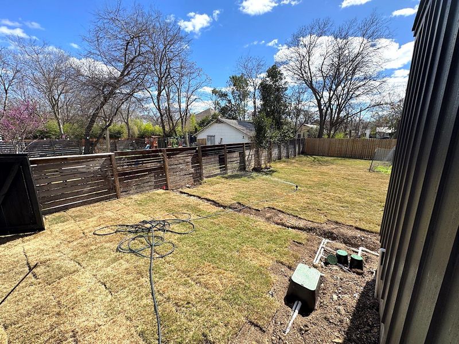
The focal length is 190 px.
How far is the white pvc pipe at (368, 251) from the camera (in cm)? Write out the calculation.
Edges: (357, 252), (378, 253)
Real span ≈ 33.6 cm
Span in pixels = √((378 − 357)² + (253 − 252)²) = 21 px
Depth = focal length × real span ÷ span in pixels = 190 × 33.6 ÷ 21 = 304.0 cm
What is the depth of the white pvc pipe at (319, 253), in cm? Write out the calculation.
Edges: (325, 238), (314, 265)
Real span ≈ 44.2 cm
Span in pixels = √((325 − 314)² + (265 − 238)²) = 29 px
Depth = focal length × real span ÷ span in pixels = 190 × 44.2 ÷ 29 = 289.6 cm
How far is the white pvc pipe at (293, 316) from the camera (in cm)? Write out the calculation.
Edges: (299, 301), (285, 335)
Real span ≈ 37.0 cm
Span in pixels = √((299 − 285)² + (335 − 301)²) = 37 px
Depth = focal length × real span ÷ span in pixels = 190 × 37.0 ÷ 37 = 190.0 cm
